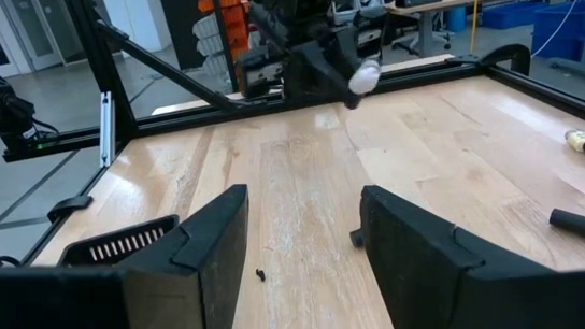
From the end effector fingertips to the black cap @ 575,223 it is 31.6 centimetres.
